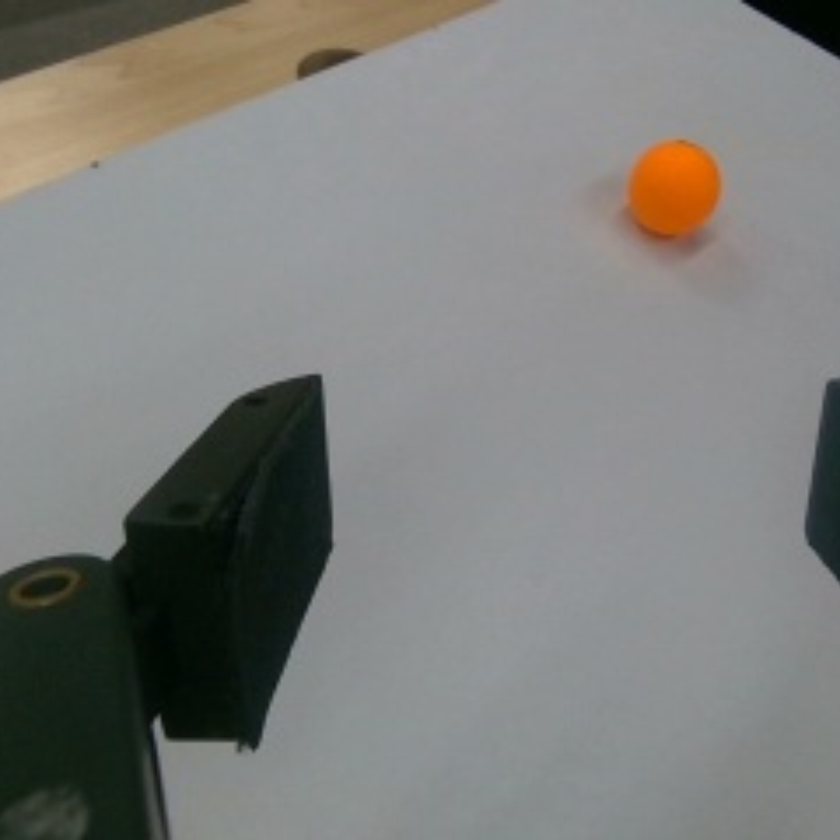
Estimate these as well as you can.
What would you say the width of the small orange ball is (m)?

Maybe 0.036 m.

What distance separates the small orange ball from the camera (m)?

Approximately 0.321 m.

